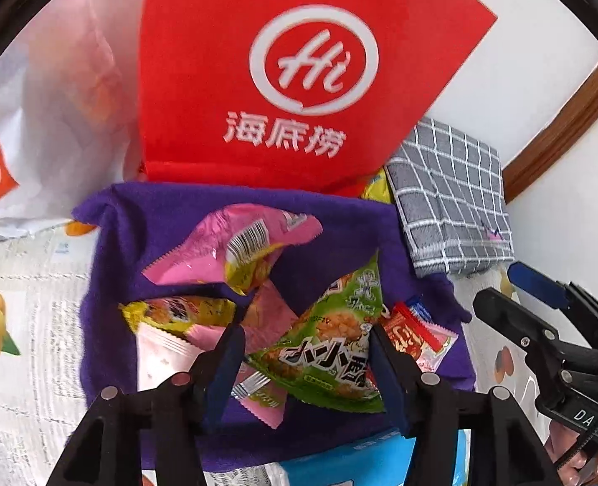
> How far back from the lens is the purple cloth at (142, 231)? Reply in plain English.
Approximately 18.5 centimeters.
> how about the folded grey checked cloth at (451, 207), is it farther than 51 centimeters from the camera
True or false?
false
> I want to know how far the pink packet at (233, 249) is from the camera. Reply in plain English.
13.5 centimeters.
> Say the depth of the red packet at (409, 336). Reply in plain English.
17.6 centimeters, roughly.
